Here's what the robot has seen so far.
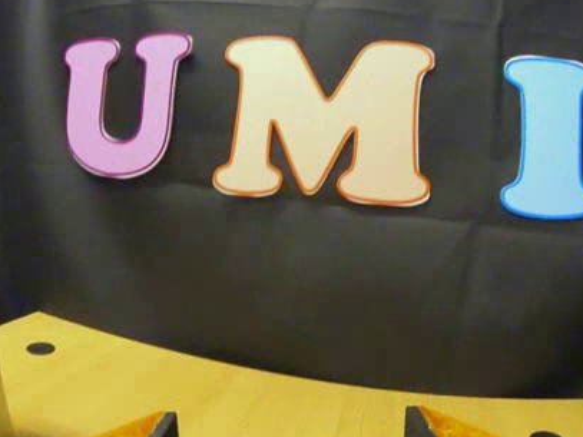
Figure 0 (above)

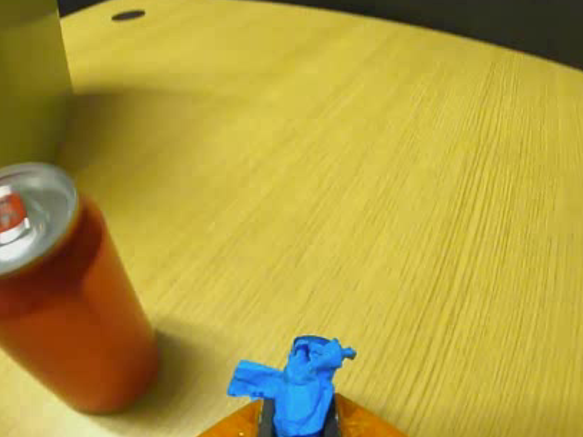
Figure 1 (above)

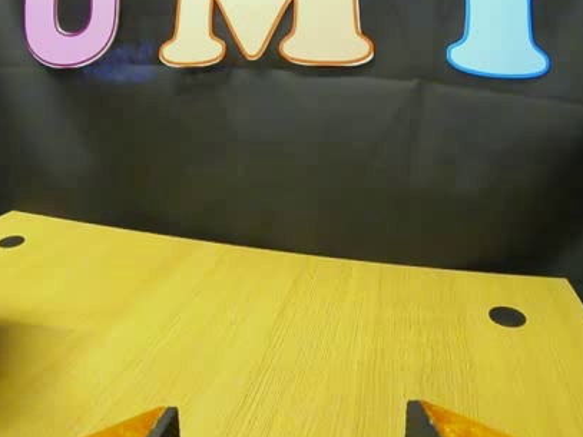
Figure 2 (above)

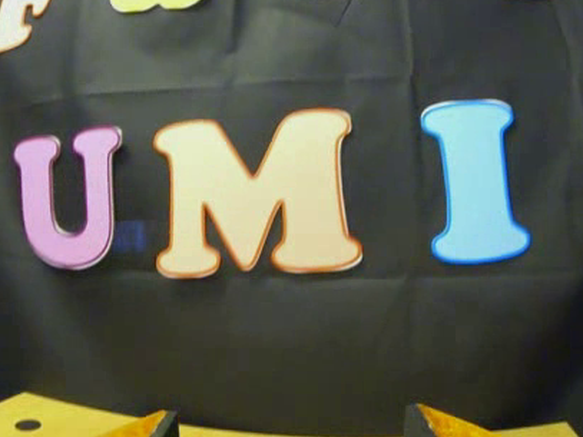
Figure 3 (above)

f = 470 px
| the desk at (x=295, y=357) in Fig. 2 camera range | 0.51 m |
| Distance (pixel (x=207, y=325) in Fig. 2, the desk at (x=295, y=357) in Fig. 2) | 0.13 m |
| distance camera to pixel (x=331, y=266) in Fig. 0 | 0.75 m |
